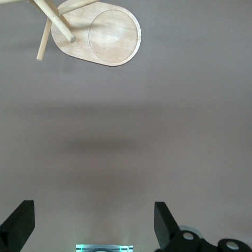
[request] Which ways, and how much each, should the gripper shift so its fingertips land on the rack at pixel (106,37)?
[reply] right by 0.6cm, up by 25.2cm and forward by 34.6cm
